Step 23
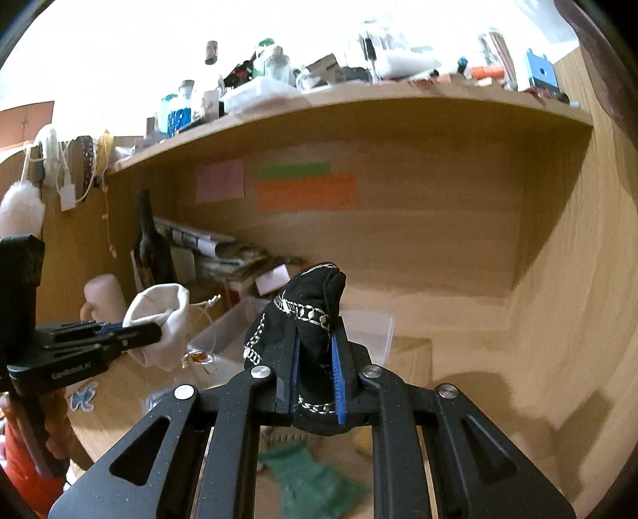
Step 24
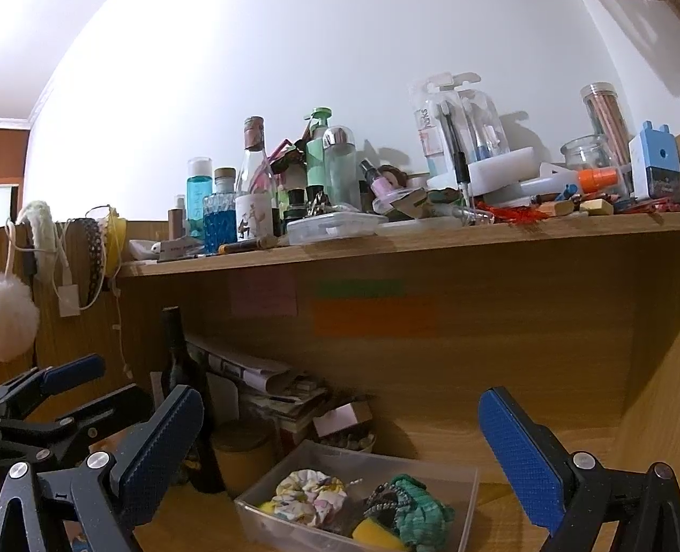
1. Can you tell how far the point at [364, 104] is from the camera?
Approximately 49.6cm
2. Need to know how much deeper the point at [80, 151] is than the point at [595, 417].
Approximately 54.2cm
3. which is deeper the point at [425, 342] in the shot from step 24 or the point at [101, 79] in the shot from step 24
The point at [101, 79] in the shot from step 24
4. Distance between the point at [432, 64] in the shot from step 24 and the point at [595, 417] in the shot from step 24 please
Approximately 61.8cm
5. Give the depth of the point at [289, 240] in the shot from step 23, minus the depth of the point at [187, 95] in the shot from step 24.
-15.9cm
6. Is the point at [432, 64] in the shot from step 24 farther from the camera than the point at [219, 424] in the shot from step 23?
Yes
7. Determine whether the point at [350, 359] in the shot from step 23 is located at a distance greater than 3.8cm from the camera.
Yes
